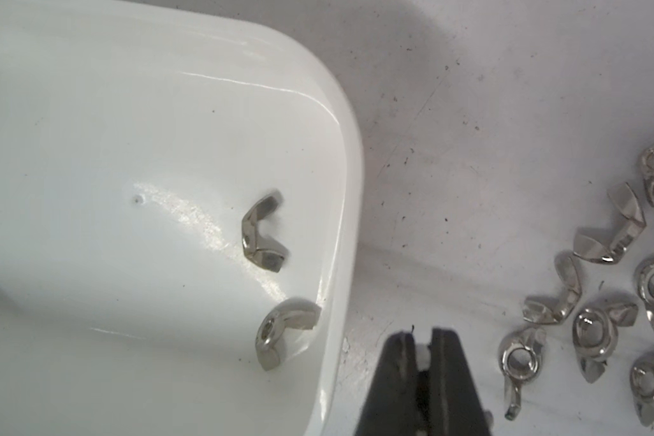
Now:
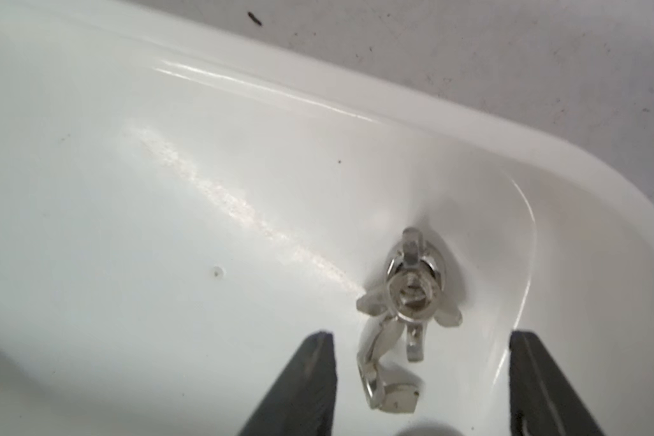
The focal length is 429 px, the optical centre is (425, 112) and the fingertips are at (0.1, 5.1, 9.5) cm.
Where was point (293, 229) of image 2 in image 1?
[187, 162]
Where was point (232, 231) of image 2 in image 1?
[148, 169]
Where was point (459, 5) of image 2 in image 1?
[280, 1]
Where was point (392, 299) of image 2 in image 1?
[258, 195]
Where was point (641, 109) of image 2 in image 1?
[406, 49]
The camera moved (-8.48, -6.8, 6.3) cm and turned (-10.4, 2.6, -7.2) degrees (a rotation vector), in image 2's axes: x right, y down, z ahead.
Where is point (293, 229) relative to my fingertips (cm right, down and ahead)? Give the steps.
Match in image 1: (187, 162)
Lens distortion: small
Without the rotation = (187, 162) rotated by (10.4, -2.6, 7.2) degrees = (161, 52)
Parallax in y = 52 − 229 = -177 px
Pixels from centre = 52 − 112 = -60 px
Depth = (focal length × move down − pixels from centre × move ahead) / parallax = (429 × (-6.8) − (-60) × 6.3) / (-177) = (-2917.2 − (-378)) / (-177) = -2539.2 / (-177) = 14.3 cm
Right of the camera ≈ -4.4 cm
Down from the camera ≈ 3.7 cm
From the fingertips = (right, down, depth) − fingertips = (-4.4, 3.7, 14.3) − (0.1, 5.1, 9.5) = (-4.5, -1.4, 4.8) cm
Between the fingers? no
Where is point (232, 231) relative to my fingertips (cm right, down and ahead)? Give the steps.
Match in image 1: (148, 169)
Lens distortion: small
Without the rotation = (148, 169) rotated by (10.4, -2.6, 7.2) degrees = (119, 54)
Parallax in y = 54 − 231 = -177 px
Pixels from centre = 54 − 112 = -58 px
Depth = (focal length × move down − pixels from centre × move ahead) / parallax = (429 × (-6.8) − (-58) × 6.3) / (-177) = (-2917.2 − (-365.4)) / (-177) = -2551.8 / (-177) = 14.4 cm
Right of the camera ≈ -6.5 cm
Down from the camera ≈ 3.7 cm
From the fingertips = (right, down, depth) − fingertips = (-6.5, 3.7, 14.4) − (0.1, 5.1, 9.5) = (-6.6, -1.4, 4.9) cm
Between the fingers? no
